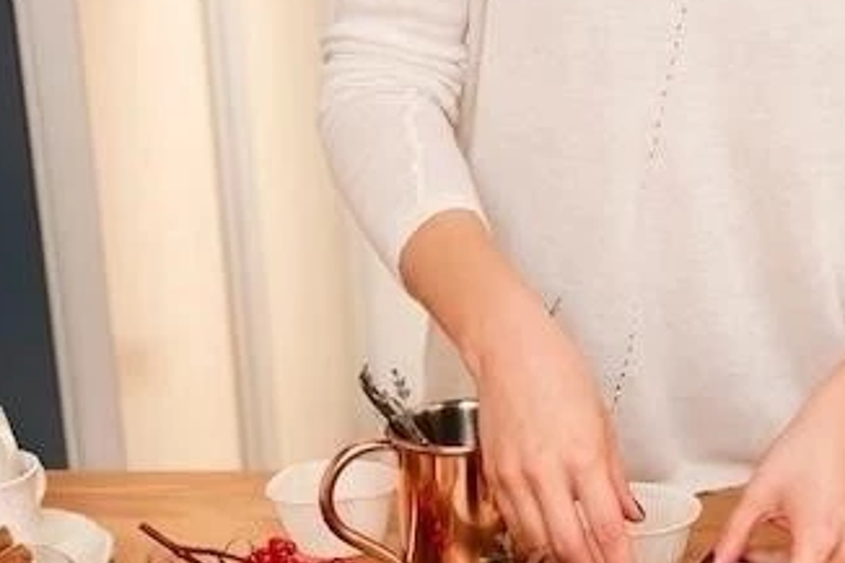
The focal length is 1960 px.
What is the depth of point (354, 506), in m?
1.51
